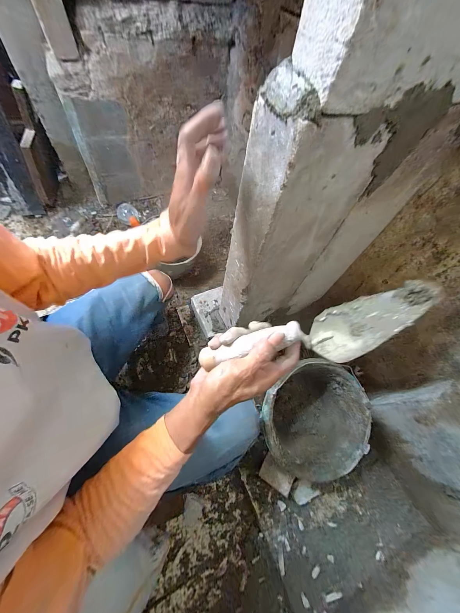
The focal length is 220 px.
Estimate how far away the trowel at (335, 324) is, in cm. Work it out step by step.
Opposite edges: (201, 367), (439, 300)
Physical size ≈ 32.7 cm
Size in the image = √((439 − 201)² + (367 − 300)²) = 247 px
Distance = focal length × physical size ÷ size in the image = 220 × 32.7 ÷ 247 = 29.1 cm
